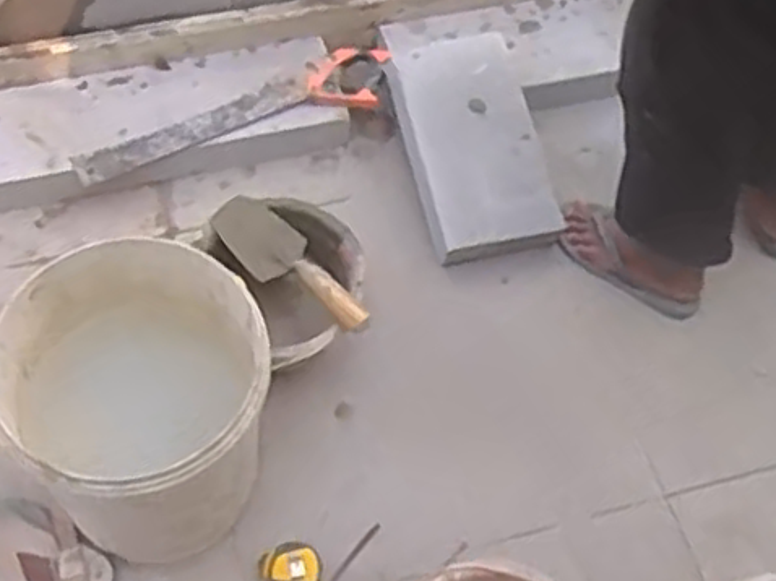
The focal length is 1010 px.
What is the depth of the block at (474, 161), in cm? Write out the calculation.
Opposite edges: (443, 41), (503, 252)
Real span ≈ 35.7 cm
Apparent span = √((503 − 443)² + (252 − 41)²) = 219 px
Depth = focal length × real span / apparent span = 1010 × 35.7 / 219 = 164.6 cm
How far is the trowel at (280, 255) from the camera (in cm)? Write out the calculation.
Opposite edges: (226, 201), (346, 332)
Real span ≈ 24.9 cm
Apparent span = √((346 − 226)² + (332 − 201)²) = 178 px
Depth = focal length × real span / apparent span = 1010 × 24.9 / 178 = 141.3 cm
